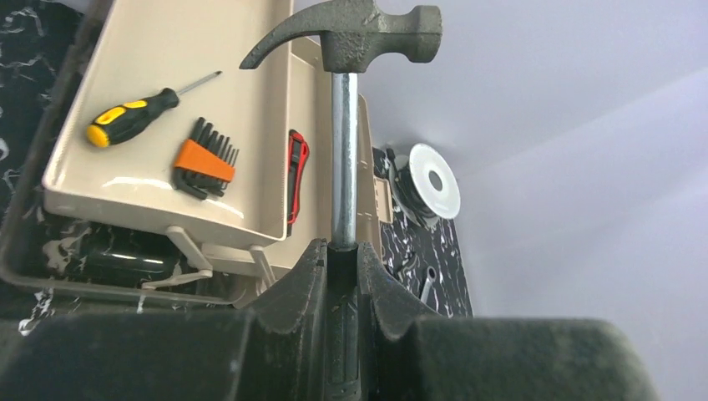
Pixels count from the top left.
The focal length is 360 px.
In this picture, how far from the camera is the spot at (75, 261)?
0.396 meters
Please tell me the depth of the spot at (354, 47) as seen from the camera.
0.125 meters
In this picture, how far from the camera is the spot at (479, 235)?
1.009 meters
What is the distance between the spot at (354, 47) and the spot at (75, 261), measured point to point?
0.424 meters
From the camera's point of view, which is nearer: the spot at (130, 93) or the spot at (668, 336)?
The spot at (130, 93)
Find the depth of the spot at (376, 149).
0.877 meters
